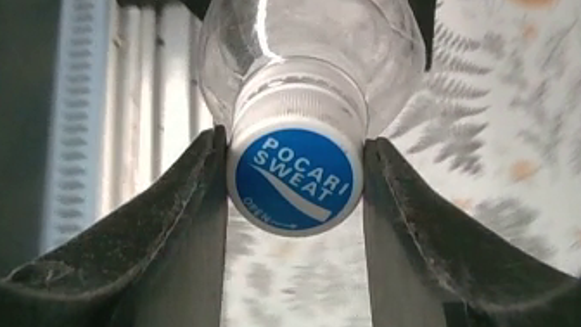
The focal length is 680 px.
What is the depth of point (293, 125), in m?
0.135
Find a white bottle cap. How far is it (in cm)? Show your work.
Location: (300, 116)
Opposite edges: (230, 143), (361, 151)
Size in the image = √((361 - 230)² + (151 - 143)²) = 131 px
Physical size ≈ 2.7 cm
Depth = focal length × physical size / size in the image = 680 × 2.7 / 131 = 14.0 cm
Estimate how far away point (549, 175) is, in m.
0.482
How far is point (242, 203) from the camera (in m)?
0.102
